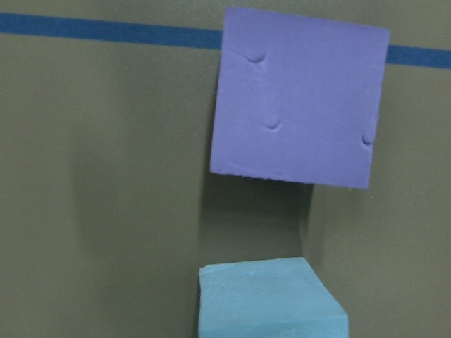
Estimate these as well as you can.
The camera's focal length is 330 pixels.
> Before I pick it up, is the purple block near [299, 86] wider than 2.8 centimetres?
Yes
> Where along the depth axis is the purple block near [299, 86], counting from the camera? [centimeters] A rough figure will do. Don't use digits.
Twelve centimetres
